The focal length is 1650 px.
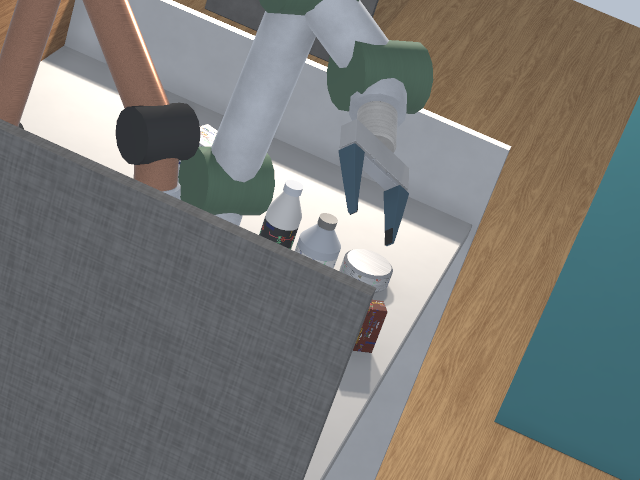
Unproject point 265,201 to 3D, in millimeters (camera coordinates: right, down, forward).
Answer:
(-82, -58, 2499)

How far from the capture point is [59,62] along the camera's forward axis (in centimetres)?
310.1

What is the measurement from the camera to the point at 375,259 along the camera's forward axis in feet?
9.070

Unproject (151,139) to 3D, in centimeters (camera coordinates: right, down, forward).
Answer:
(-21.5, -12.8, 211.0)

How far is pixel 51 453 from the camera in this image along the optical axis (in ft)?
6.613

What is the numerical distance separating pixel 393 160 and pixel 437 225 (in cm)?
77.2

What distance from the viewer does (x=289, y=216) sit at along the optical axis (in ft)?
8.578

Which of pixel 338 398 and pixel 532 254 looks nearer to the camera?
pixel 338 398

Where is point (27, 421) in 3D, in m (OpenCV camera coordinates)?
(-0.355, 0.220, 2.007)

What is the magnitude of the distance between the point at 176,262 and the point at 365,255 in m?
0.953

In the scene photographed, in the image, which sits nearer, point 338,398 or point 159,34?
point 338,398

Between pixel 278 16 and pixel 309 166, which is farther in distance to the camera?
pixel 309 166

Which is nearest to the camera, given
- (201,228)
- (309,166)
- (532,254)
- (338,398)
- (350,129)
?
(201,228)

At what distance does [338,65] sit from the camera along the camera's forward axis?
2307mm

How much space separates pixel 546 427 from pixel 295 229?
1.576 meters

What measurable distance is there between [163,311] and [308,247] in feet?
2.445

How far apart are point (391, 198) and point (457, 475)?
1.729m

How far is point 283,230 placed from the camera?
2.623 meters

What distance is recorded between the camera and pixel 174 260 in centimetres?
184.2

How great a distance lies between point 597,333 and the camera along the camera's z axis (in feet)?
12.693

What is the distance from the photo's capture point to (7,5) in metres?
2.816

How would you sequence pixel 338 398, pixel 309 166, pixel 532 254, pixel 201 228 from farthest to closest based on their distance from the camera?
pixel 532 254, pixel 309 166, pixel 338 398, pixel 201 228

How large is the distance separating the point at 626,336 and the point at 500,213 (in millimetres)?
1207
